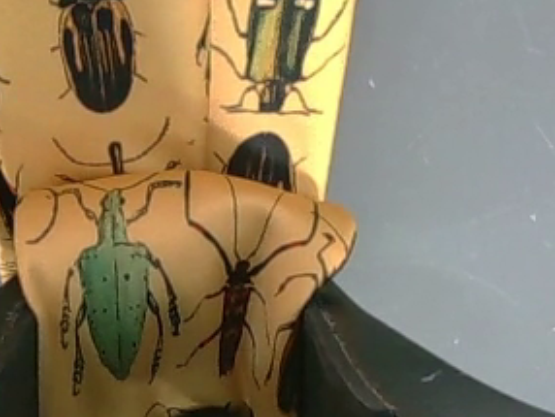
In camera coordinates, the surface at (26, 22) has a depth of 10.6 centimetres.
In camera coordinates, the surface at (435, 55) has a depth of 12.9 centimetres.
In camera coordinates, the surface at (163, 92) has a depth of 12.0 centimetres.
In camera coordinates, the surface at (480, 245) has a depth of 15.9 centimetres.
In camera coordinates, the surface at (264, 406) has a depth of 12.4 centimetres.
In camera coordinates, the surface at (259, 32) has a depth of 11.8 centimetres.
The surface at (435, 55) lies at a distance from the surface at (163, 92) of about 4.6 centimetres.
